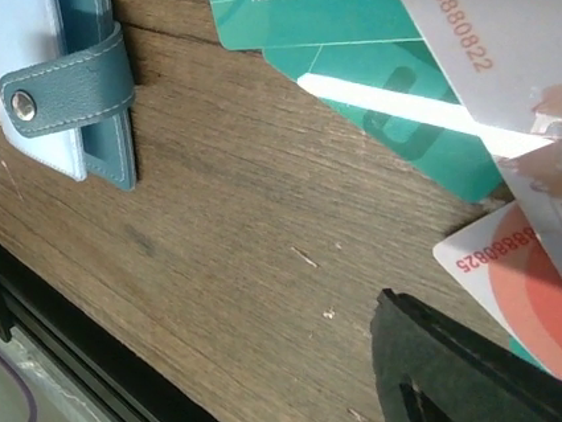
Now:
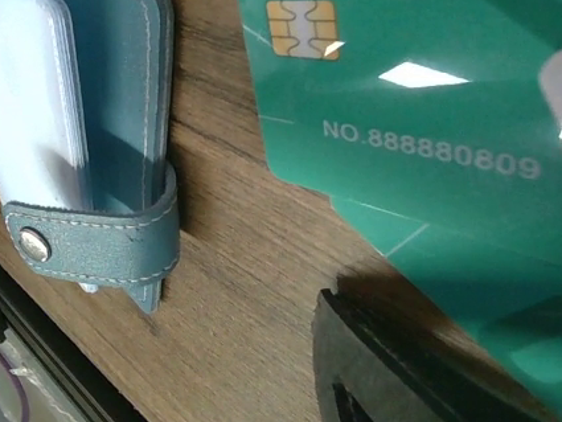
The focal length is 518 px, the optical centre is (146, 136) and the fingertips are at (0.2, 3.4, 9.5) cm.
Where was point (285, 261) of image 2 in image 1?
[240, 124]
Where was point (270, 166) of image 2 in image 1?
[221, 41]
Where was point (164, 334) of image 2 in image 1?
[158, 249]
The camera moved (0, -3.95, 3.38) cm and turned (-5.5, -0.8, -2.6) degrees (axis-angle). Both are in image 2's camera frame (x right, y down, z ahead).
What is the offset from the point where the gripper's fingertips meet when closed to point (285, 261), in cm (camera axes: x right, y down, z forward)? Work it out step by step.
In image 1: (240, 124)
Lens distortion: small
Without the rotation = (240, 124) rotated by (5.5, 0.8, 2.6) degrees = (250, 78)
Disparity in y = 78 - 261 = -183 px
Pixels from centre = 78 - 136 = -58 px
Depth = (focal length * move down - pixels from centre * move ahead) / disparity = (518 * (-3.95) - (-58) * 3.38) / (-183) = (-2046.1 - (-196.04)) / (-183) = -1850.06 / (-183) = 10.1 cm
Right of the camera = (x - centre x) * depth / focal length = (285 - 146) * 10.1 / 518 = 2.7 cm
Down from the camera = (y - centre y) * depth / focal length = (261 - 136) * 10.1 / 518 = 2.4 cm
Offset = (right, down, depth) - fingertips = (2.7, 2.4, 10.1) - (0.2, 3.4, 9.5) = (2.5, -1.0, 0.6) cm
Would closing now pinch that exact spot? maybe
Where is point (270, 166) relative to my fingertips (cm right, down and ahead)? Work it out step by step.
In image 1: (221, 41)
Lens distortion: small
Without the rotation = (221, 41) rotated by (5.5, 0.8, 2.6) degrees = (236, -8)
Disparity in y = -8 - 166 = -174 px
Pixels from centre = -8 - 136 = -144 px
Depth = (focal length * move down - pixels from centre * move ahead) / disparity = (518 * (-3.95) - (-144) * 3.38) / (-174) = (-2046.1 - (-486.72)) / (-174) = -1559.38 / (-174) = 9.0 cm
Right of the camera = (x - centre x) * depth / focal length = (270 - 146) * 9.0 / 518 = 2.2 cm
Down from the camera = (y - centre y) * depth / focal length = (166 - 136) * 9.0 / 518 = 0.5 cm
Offset = (right, down, depth) - fingertips = (2.2, 0.5, 9.0) - (0.2, 3.4, 9.5) = (2.0, -2.9, -0.5) cm
Would closing now pinch that exact spot? no
